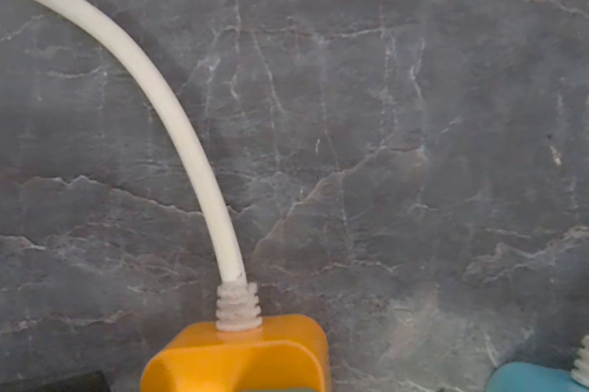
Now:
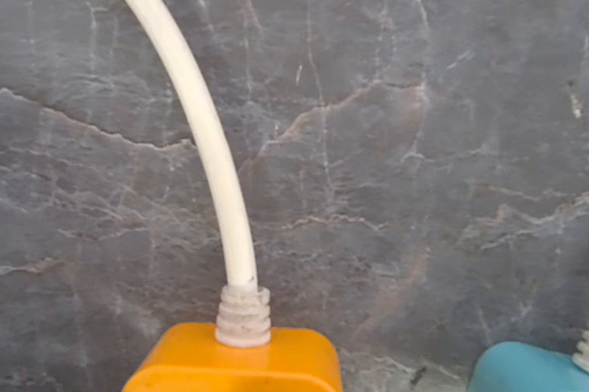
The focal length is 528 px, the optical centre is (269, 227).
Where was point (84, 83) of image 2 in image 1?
[144, 167]
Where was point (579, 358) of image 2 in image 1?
[575, 372]
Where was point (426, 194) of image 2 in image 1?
[432, 238]
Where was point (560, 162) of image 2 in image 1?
[547, 204]
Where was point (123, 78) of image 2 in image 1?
[174, 160]
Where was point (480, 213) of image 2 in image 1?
[480, 252]
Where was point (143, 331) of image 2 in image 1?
hidden
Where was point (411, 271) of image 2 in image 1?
[424, 305]
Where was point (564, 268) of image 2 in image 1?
[559, 294]
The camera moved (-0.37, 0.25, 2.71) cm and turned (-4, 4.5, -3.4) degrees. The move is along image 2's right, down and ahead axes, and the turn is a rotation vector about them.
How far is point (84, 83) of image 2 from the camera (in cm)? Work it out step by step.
In image 1: (144, 167)
Lens distortion: small, but non-square pixels can throw off triangulation
Depth by eye ~ 13.7 cm
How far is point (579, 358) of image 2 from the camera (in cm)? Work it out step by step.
In image 1: (575, 372)
Lens distortion: small, but non-square pixels can throw off triangulation
Depth by eye ~ 12.6 cm
